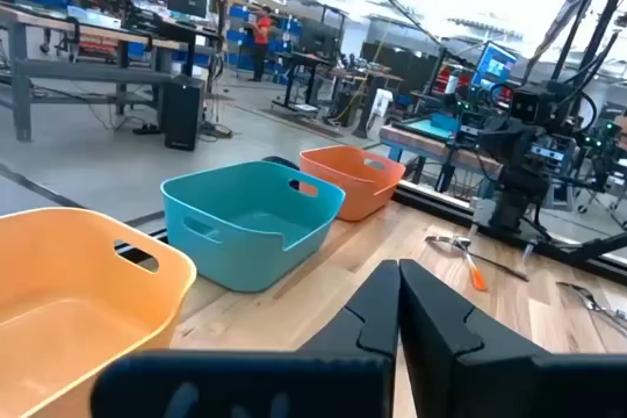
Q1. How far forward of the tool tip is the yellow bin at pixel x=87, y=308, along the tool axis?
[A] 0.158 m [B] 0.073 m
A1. [A] 0.158 m

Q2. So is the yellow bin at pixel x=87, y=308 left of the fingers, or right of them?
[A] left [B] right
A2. [A] left

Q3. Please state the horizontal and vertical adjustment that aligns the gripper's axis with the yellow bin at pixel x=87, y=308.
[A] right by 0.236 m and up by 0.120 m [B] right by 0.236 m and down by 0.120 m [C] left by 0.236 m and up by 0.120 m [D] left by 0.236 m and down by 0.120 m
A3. [D] left by 0.236 m and down by 0.120 m

